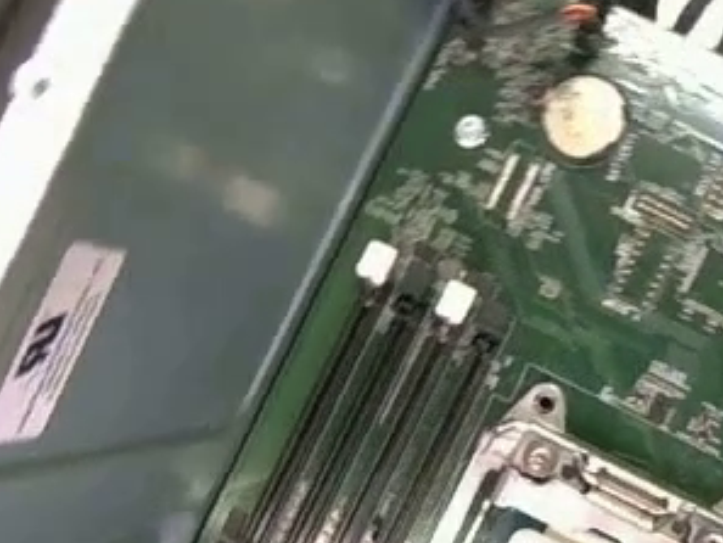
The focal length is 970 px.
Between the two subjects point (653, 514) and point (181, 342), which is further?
point (653, 514)

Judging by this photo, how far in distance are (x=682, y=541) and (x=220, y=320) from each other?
12.0 cm

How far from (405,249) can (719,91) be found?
0.285ft

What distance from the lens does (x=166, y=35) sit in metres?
0.121

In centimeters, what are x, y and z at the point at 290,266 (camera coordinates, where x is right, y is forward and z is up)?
(-1.5, 22.4, 0.1)

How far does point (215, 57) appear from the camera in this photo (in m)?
0.139

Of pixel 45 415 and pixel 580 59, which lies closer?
pixel 45 415

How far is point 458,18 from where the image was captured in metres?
0.241

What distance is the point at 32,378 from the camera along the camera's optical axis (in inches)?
5.46

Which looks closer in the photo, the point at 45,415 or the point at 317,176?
the point at 45,415

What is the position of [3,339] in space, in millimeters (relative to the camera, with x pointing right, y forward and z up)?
(-44, 127, -9)

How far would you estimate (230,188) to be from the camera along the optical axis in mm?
172

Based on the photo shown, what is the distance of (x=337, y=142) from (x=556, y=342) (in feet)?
0.234

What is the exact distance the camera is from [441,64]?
246 millimetres

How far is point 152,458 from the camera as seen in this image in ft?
0.649

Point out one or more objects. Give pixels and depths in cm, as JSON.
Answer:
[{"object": "cpu cover", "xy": [631, 483], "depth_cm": 22.2}]

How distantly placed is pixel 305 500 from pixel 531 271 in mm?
79

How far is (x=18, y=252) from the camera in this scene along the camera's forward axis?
100 millimetres
